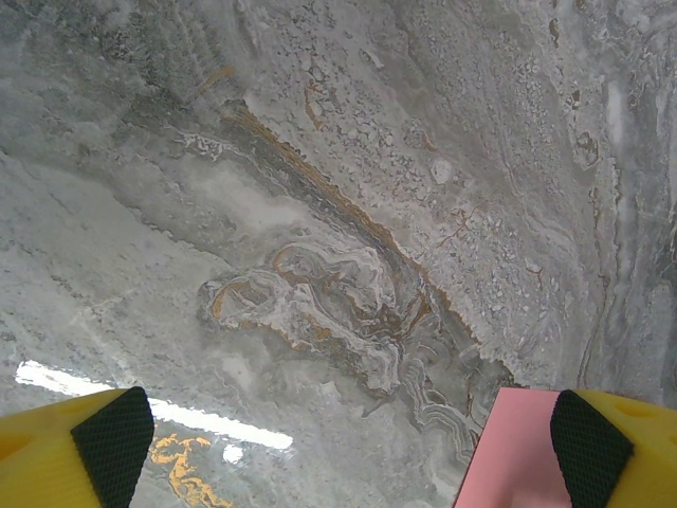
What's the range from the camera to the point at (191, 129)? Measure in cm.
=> 12.9 centimetres
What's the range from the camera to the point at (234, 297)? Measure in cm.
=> 15.0 centimetres
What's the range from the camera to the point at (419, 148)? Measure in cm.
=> 16.8 centimetres
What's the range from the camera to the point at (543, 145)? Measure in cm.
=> 19.8 centimetres
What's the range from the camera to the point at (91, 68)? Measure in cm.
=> 11.4 centimetres
